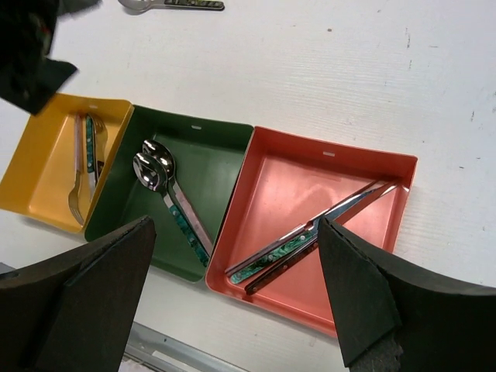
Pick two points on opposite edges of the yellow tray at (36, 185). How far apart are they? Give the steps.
Actual size ≈ 21.5 cm
Opposite edges: (37, 219), (86, 97)
Size in the image = sqrt((86 - 37)^2 + (219 - 97)^2) = 131 px
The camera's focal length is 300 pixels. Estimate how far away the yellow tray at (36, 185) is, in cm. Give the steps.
Depth = focal length * actual size / size in the image = 300 * 21.5 / 131 = 49.2 cm
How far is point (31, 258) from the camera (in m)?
0.48
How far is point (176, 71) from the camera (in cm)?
50.4
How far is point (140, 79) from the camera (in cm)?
51.9
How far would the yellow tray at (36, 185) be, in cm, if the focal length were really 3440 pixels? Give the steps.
Depth = focal length * actual size / size in the image = 3440 * 21.5 / 131 = 564.6 cm
